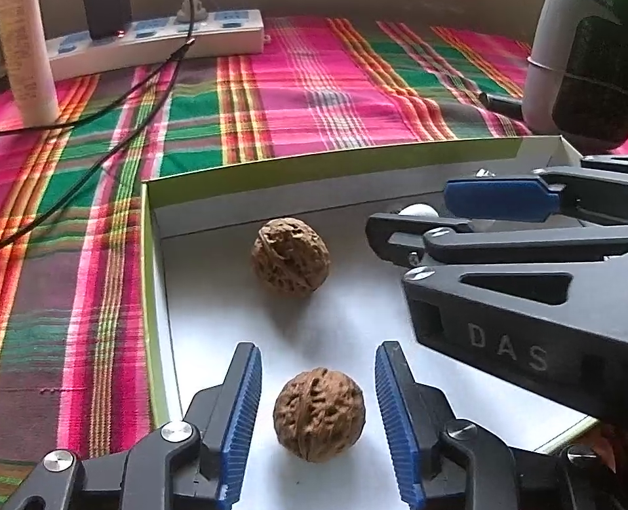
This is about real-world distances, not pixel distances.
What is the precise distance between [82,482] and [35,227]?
0.166m

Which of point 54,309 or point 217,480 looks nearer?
point 217,480

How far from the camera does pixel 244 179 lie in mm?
173

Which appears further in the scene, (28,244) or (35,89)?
(35,89)

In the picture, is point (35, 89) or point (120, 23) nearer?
point (35, 89)

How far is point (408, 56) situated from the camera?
0.366 metres

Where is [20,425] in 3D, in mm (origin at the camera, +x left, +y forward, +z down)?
(115, 117, 67)

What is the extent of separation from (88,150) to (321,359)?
0.659 ft

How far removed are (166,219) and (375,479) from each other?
5.40 inches

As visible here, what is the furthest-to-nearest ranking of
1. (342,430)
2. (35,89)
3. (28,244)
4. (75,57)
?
(75,57)
(35,89)
(28,244)
(342,430)

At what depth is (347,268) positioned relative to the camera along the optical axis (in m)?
0.178

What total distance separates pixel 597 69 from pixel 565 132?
60 mm

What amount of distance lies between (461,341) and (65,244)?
0.185 m

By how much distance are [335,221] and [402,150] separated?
4.8 cm

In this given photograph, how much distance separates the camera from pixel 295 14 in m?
0.481

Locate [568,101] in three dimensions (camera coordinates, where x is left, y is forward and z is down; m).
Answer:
(-0.191, 0.243, -0.114)

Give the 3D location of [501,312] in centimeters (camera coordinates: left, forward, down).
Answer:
(-3.5, 6.9, 1.1)

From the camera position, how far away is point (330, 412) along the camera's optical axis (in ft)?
0.365

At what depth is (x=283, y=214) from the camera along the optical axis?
194 millimetres

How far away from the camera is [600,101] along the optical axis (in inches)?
9.39

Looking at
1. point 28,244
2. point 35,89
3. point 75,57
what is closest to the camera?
point 28,244

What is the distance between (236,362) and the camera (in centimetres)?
10.7

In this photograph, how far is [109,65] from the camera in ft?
1.022
